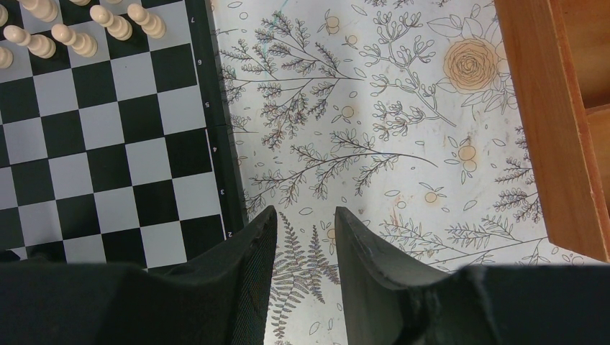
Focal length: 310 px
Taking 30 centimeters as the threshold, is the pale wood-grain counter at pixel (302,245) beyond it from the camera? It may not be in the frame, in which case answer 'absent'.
absent
